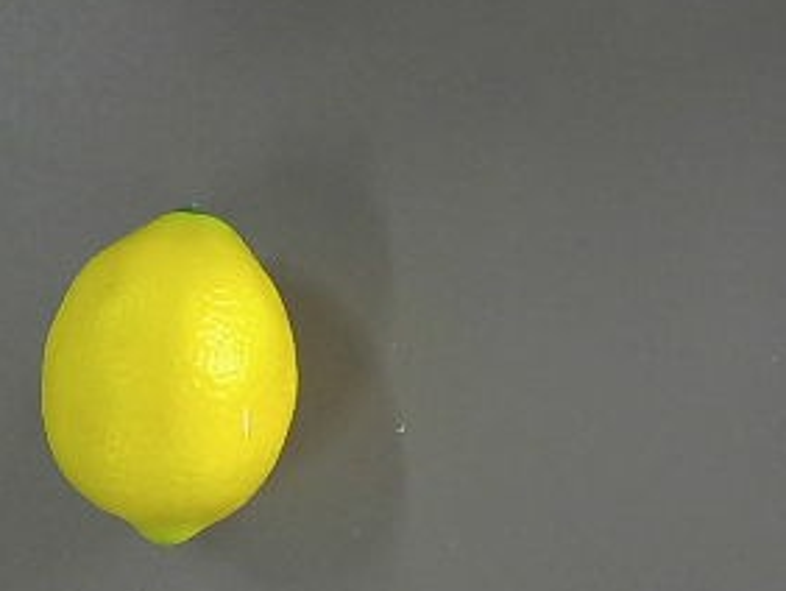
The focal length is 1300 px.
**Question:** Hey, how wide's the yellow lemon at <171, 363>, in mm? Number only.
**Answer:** 72

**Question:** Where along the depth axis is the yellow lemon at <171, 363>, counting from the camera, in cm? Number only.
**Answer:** 33.5

